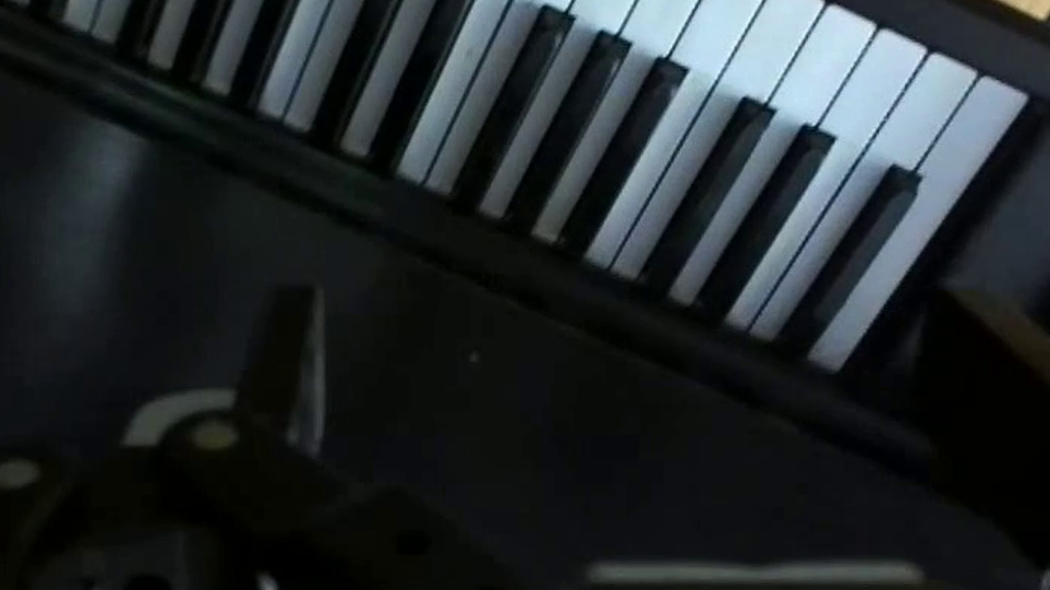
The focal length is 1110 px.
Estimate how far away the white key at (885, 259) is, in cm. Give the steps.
True span ≈ 14.3 cm
Edges: (815, 363), (1006, 85)
Span in pixels = √((1006 - 815)² + (363 - 85)²) = 337 px
Depth = focal length · true span / span in pixels = 1110 · 14.3 / 337 = 47.1 cm
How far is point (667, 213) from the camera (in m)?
0.492
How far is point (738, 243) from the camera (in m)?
0.489
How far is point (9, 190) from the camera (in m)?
0.422
